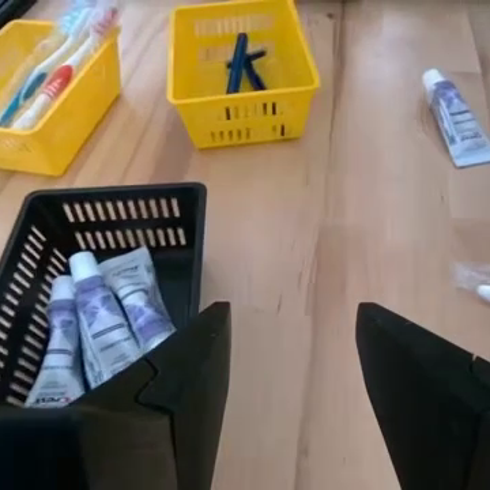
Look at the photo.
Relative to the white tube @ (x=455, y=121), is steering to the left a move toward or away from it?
Away from.
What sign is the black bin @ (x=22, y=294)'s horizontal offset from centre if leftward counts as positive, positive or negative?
Positive.
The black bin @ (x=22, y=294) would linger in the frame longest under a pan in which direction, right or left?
Left.
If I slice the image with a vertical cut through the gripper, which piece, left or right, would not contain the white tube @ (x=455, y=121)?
Left.
